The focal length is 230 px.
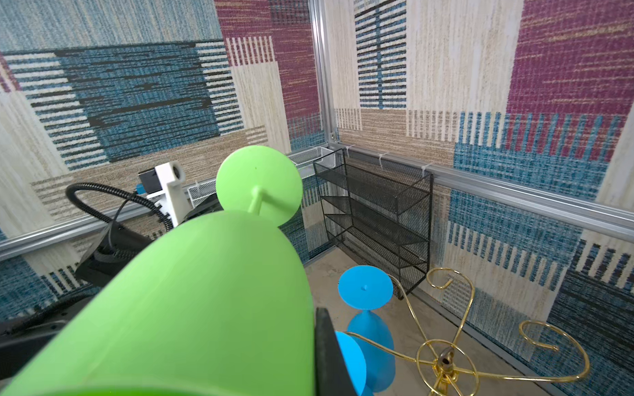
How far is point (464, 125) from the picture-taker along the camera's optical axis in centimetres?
47.2

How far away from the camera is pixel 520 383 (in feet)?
1.628

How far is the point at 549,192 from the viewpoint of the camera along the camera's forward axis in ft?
1.247

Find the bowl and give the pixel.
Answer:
(202, 303)

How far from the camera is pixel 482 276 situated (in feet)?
1.847

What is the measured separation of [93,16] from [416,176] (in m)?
0.752

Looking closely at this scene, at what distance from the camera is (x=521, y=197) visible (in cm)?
40.3

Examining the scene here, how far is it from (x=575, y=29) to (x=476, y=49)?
120 mm

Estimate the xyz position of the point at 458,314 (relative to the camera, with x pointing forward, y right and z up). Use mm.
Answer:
(651, 392, -302)

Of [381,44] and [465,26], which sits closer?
[465,26]

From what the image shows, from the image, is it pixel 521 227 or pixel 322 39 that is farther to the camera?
pixel 322 39

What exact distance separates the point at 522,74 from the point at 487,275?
406 mm

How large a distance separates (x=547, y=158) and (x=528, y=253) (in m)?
0.187

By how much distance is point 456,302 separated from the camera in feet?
2.122

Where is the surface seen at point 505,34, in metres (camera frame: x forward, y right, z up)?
(0.369, 0.301, 0.244)

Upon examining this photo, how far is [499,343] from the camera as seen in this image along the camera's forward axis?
0.579m

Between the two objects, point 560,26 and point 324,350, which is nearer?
point 324,350

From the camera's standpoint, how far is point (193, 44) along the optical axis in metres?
0.544
